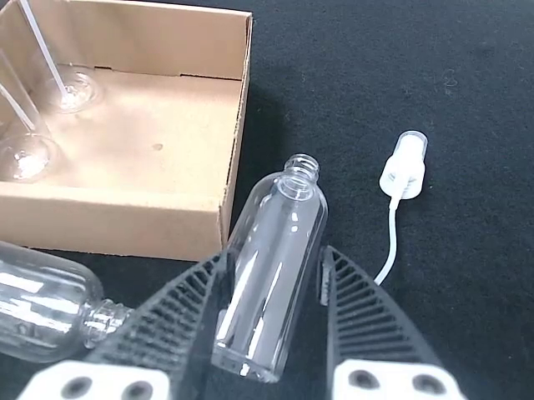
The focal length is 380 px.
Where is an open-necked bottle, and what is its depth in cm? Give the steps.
Pixel: (275, 250)
Endpoints: (236, 374), (301, 154)
Size in pixels = √((301 − 236)² + (374 − 154)²) = 229 px
Physical size ≈ 11.0 cm
Depth = focal length × physical size ÷ size in pixels = 380 × 11.0 ÷ 229 = 18.3 cm
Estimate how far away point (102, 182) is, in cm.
22.5
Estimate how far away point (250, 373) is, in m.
0.15
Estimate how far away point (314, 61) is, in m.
0.30
